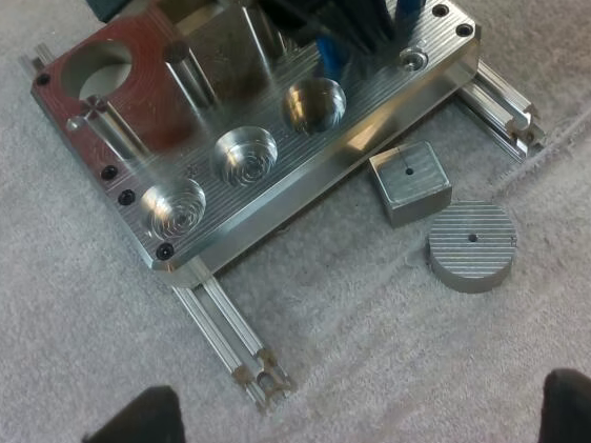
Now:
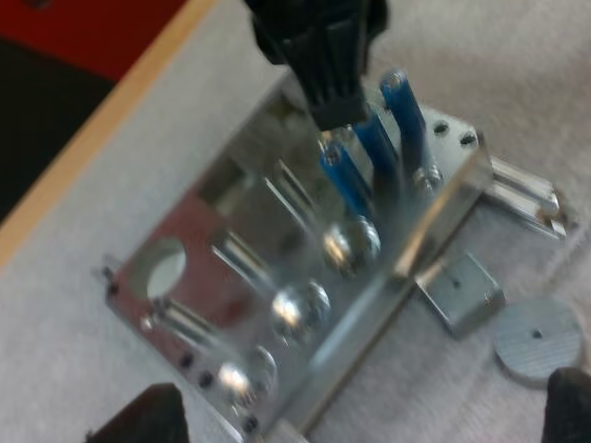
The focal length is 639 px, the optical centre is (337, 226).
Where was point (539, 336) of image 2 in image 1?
[475, 240]
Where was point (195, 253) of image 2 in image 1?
[143, 65]
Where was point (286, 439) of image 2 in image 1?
[197, 277]
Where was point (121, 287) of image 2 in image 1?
[52, 80]
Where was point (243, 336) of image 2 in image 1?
[176, 165]
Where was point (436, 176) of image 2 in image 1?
[421, 59]
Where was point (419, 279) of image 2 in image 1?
[372, 157]
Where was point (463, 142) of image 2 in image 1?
[458, 33]
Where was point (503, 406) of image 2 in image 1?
[418, 299]
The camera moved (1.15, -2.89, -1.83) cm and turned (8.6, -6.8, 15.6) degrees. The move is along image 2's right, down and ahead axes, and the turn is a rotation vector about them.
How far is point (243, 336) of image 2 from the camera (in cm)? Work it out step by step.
Match in image 1: (176, 165)
Lens distortion: small
Without the rotation = (176, 165) rotated by (-8.6, 6.8, -15.6) degrees = (256, 295)
Disparity in y = 295 − 336 = -41 px
Pixels from centre = 295 − 226 = 69 px
Depth = (focal length × move down − pixels from centre × move ahead) ÷ disparity = (639 × (-2.89) − 69 × (-1.83)) ÷ (-41) = (-1846.71 − (-126.27)) ÷ (-41) = -1720.44 ÷ (-41) = 42.0 cm
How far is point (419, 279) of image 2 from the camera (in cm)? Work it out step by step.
Match in image 1: (372, 157)
Lens distortion: small
Without the rotation = (372, 157) rotated by (-8.6, 6.8, -15.6) degrees = (441, 235)
Disparity in y = 235 − 279 = -44 px
Pixels from centre = 235 − 226 = 9 px
Depth = (focal length × move down − pixels from centre × move ahead) ÷ disparity = (639 × (-2.89) − 9 × (-1.83)) ÷ (-44) = (-1846.71 − (-16.47)) ÷ (-44) = -1830.24 ÷ (-44) = 41.6 cm
